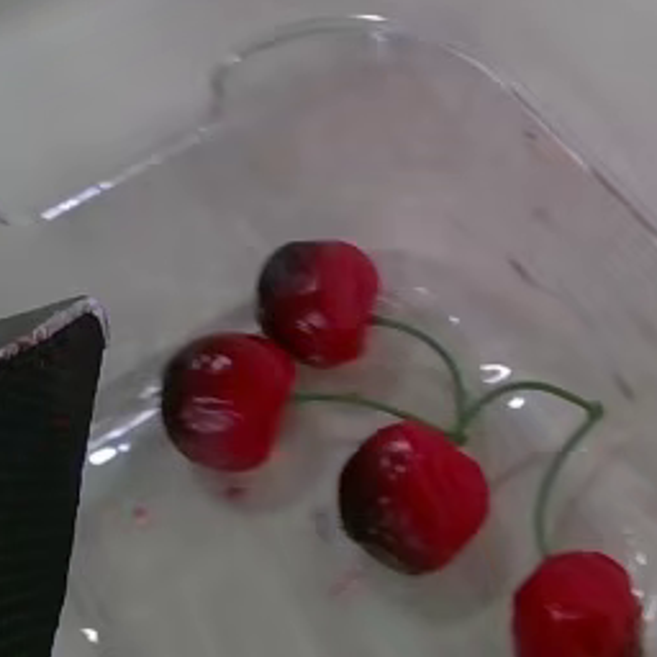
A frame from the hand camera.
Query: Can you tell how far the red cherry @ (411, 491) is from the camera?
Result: around 214 millimeters
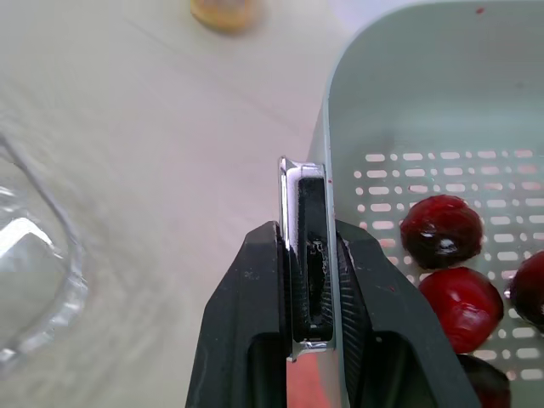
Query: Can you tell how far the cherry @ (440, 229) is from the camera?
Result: around 126 millimeters
